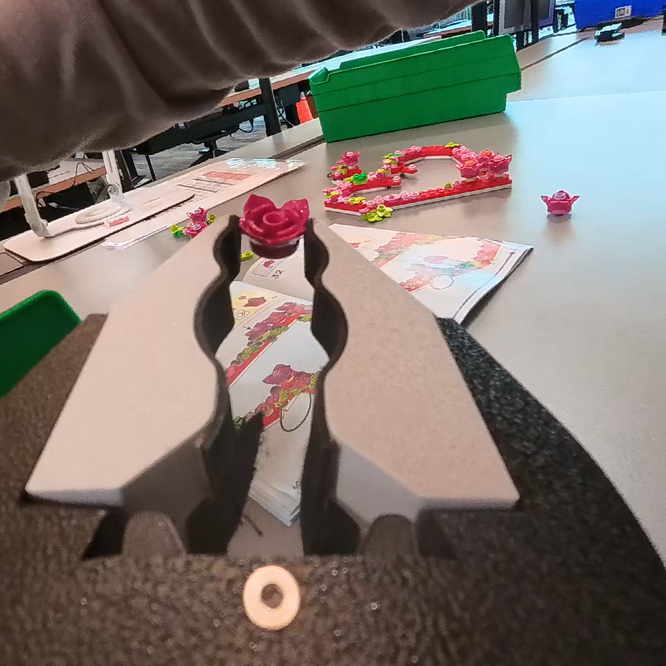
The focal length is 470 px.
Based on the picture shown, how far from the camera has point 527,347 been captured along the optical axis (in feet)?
0.837

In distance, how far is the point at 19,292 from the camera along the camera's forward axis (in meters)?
0.420

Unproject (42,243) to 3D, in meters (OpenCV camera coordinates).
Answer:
(-0.361, -0.113, 0.523)

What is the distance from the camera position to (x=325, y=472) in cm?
7.9

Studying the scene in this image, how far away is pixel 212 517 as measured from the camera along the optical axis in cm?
19.0

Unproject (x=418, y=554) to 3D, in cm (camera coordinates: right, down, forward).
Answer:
(1.0, 2.8, 6.9)

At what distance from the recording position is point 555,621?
0.057m

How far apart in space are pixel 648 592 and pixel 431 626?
0.091 ft

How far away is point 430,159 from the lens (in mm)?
553

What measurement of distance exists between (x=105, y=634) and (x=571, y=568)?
0.053 m

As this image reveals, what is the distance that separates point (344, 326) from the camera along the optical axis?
0.312ft

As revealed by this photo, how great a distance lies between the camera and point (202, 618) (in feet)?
0.167

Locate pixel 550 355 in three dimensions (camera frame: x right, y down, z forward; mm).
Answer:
(101, 6, 248)

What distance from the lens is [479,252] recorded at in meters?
0.338
